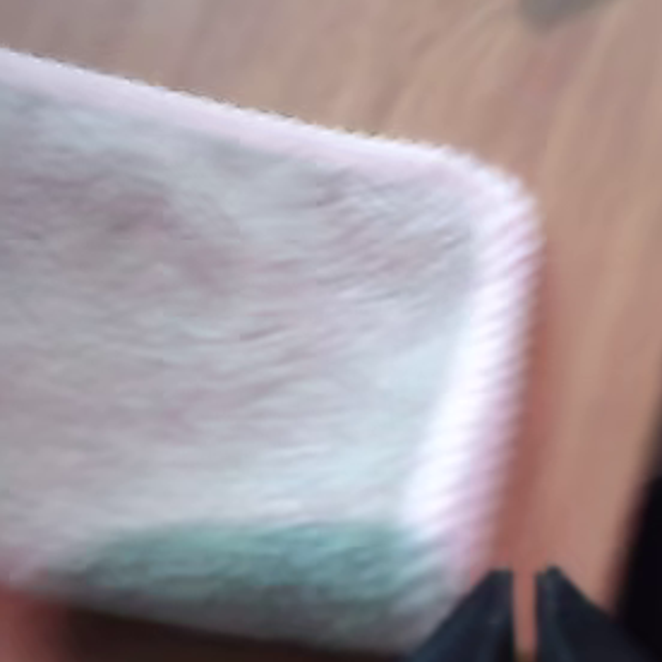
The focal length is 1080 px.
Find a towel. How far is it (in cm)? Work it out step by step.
Location: (68, 332)
Endpoints: (15, 584), (142, 84)
Apparent size = sqrt((142 - 15)**2 + (584 - 84)**2) = 516 px
True size ~ 13.6 cm
Distance from the camera = focal length * true size / apparent size = 1080 * 13.6 / 516 = 28.5 cm
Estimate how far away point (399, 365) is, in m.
0.267
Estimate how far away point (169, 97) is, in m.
0.296
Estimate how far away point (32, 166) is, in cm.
28.5
